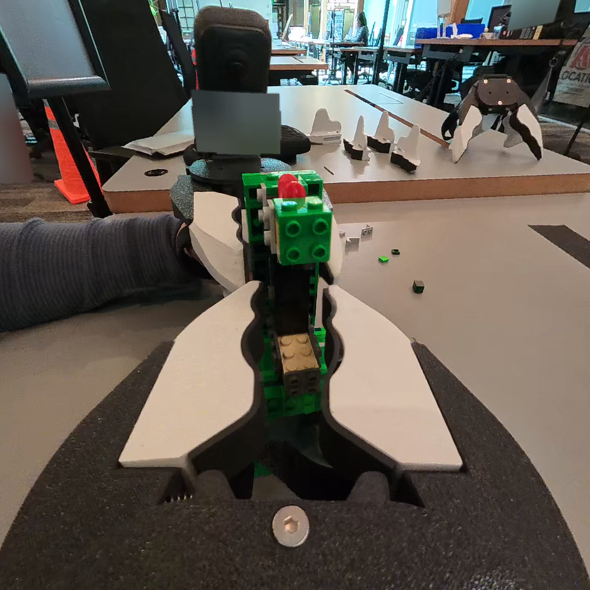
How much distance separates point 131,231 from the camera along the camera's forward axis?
268mm

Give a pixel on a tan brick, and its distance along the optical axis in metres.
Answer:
(296,353), 0.135 metres

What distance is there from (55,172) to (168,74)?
209.1 centimetres

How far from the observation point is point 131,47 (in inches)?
44.30

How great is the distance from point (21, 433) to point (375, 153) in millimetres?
609

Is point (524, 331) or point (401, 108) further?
point (401, 108)

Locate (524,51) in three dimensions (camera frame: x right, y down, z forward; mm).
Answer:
(1763, -1851, 2505)

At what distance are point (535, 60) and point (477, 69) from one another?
62.5cm

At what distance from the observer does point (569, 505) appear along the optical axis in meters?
0.161

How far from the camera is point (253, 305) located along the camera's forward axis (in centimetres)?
11.0

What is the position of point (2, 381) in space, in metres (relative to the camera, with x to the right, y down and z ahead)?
(-0.214, 0.064, 0.225)

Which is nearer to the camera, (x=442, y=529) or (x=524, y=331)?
(x=442, y=529)

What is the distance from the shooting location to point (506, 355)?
0.243 m

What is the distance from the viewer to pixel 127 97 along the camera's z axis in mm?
1109

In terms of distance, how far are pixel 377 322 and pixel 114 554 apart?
0.085 m

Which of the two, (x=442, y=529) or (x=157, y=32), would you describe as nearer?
(x=442, y=529)

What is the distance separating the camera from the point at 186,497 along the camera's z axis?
63 mm

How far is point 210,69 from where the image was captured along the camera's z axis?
0.196 m
